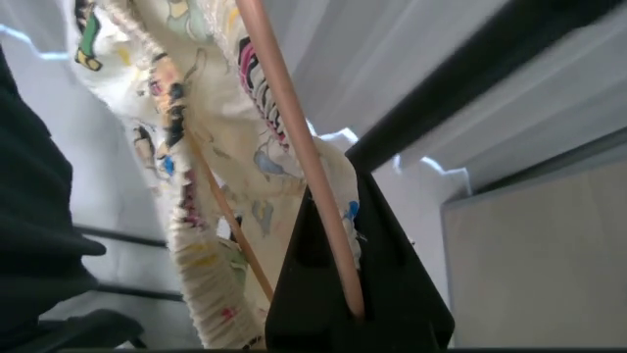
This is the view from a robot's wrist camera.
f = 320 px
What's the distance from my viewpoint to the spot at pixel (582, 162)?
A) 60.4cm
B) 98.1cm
B) 98.1cm
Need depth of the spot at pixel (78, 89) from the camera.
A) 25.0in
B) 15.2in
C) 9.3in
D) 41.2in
D) 41.2in
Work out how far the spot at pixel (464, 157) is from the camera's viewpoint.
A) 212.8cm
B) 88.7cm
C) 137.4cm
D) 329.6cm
C) 137.4cm
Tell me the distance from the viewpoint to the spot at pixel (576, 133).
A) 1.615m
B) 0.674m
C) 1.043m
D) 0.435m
C) 1.043m
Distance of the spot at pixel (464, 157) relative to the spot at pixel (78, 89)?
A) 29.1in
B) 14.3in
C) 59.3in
C) 59.3in
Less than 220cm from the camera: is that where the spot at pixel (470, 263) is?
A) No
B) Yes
B) Yes
